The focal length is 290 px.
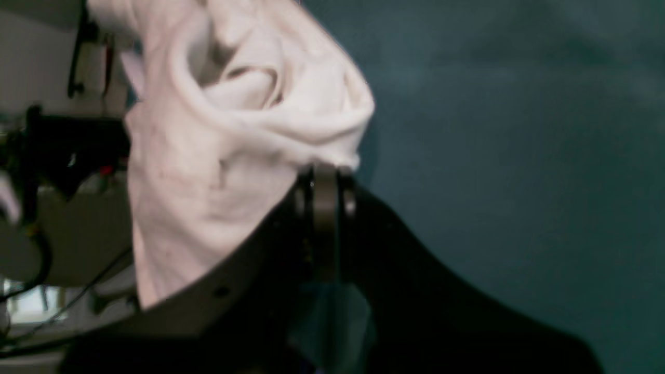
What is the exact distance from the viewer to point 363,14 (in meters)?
0.145

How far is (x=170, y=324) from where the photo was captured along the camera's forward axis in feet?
0.162

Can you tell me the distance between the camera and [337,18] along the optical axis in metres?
0.155
